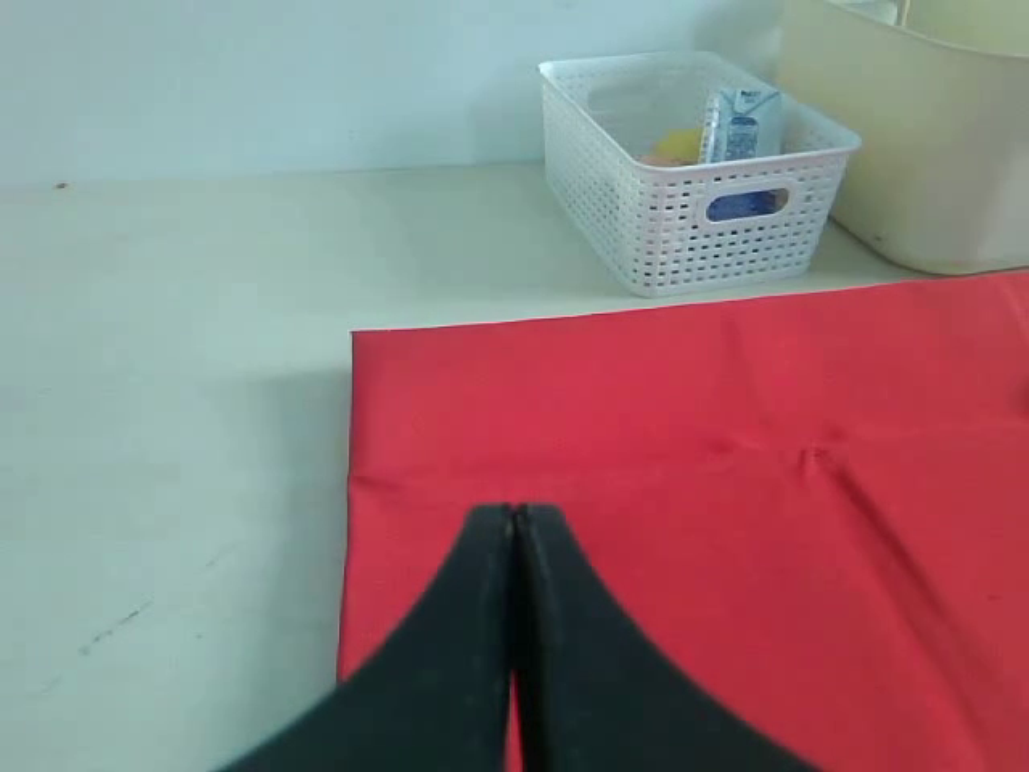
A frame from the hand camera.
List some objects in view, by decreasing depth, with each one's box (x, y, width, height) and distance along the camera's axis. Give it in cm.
yellow object: [653, 127, 50, 39], 56.8 cm
white plastic basket: [540, 53, 320, 245], 46.5 cm
beige plastic bin: [778, 0, 251, 273], 45.3 cm
red cloth: [339, 273, 690, 499], 34.8 cm

